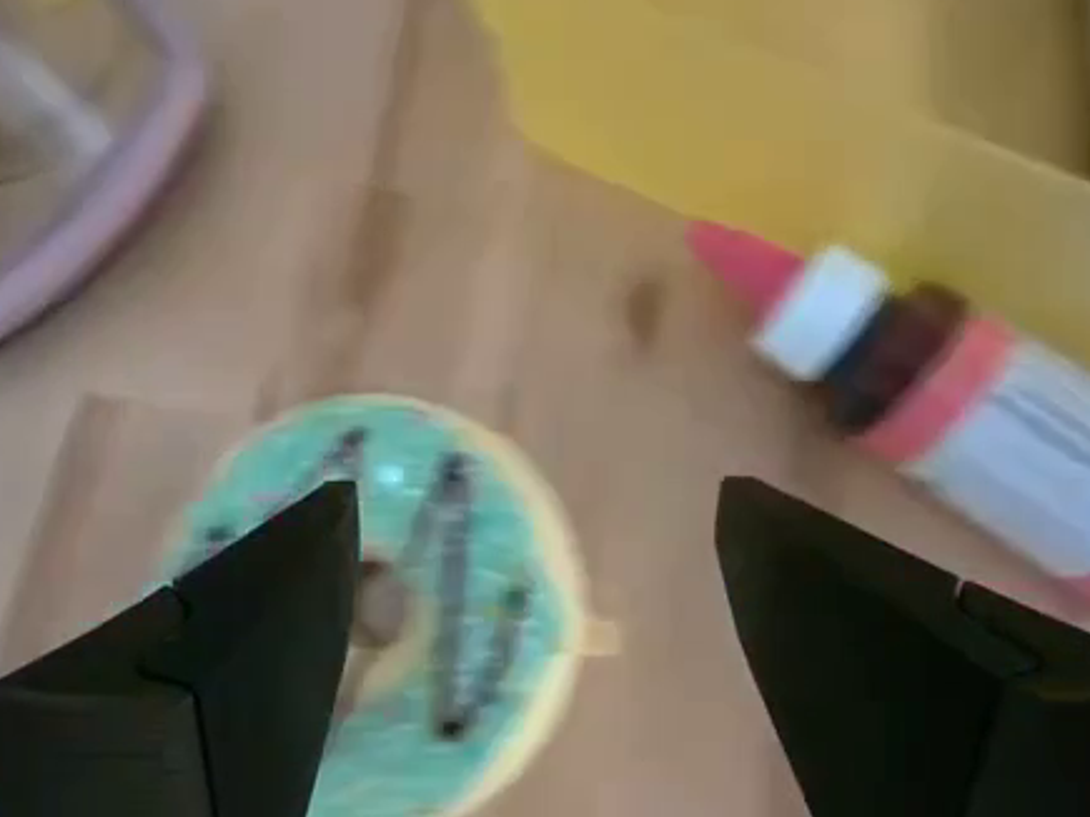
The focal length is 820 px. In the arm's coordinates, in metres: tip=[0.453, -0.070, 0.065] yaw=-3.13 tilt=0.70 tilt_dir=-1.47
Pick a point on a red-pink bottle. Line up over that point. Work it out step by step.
Red-pink bottle: at (1008, 442)
Where the gripper would land: (553, 560)
Offset right in the image ≈ 0.087 m
Offset up in the image ≈ 0.022 m
Image right, in the arm's axes = (cos(yaw), sin(yaw)) = (cos(-3.13), sin(-3.13)) = (-1.000, -0.012)
Image up, in the arm's axes = (-sin(yaw), cos(yaw)) = (0.012, -1.000)
Move = offset right × image right + offset up × image up = 0.087 × (-1.000, -0.012) + 0.022 × (0.012, -1.000) = (-0.087, -0.023) m
Goal = tip + move = (0.453, -0.070) + (-0.087, -0.023) = (0.366, -0.093) m
Distance to move = √((-0.087)² + (-0.023)²) = 0.090 m
Lined up before the move (within 0.02 m)? 0.090 ≥ 0.02, so no
